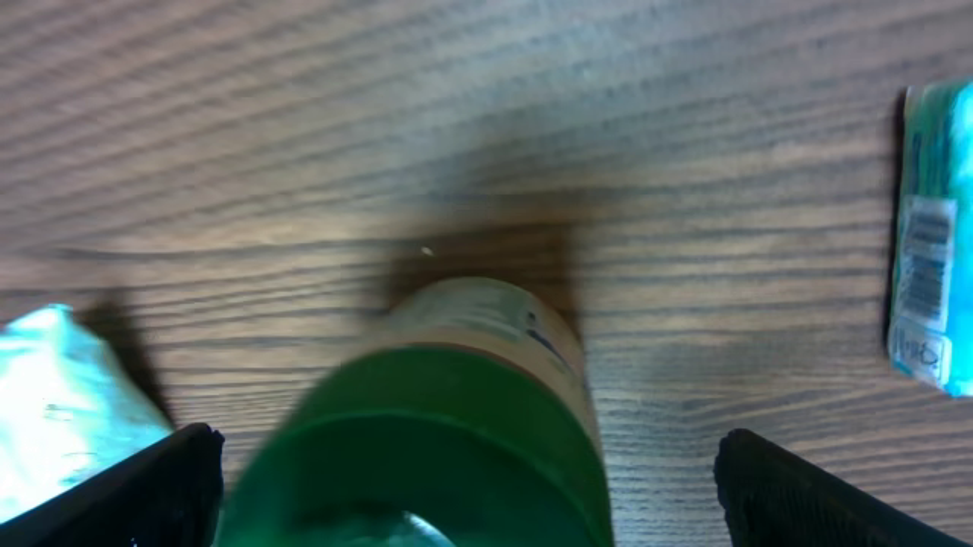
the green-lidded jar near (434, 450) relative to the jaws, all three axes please left by 0.6 centimeters, then up by 2.1 centimeters, then back by 2.1 centimeters
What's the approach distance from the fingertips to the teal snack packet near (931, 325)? roughly 3.3 centimeters
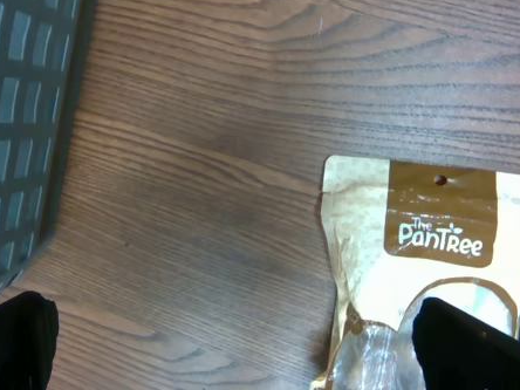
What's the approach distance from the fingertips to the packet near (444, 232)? roughly 13.6 centimeters
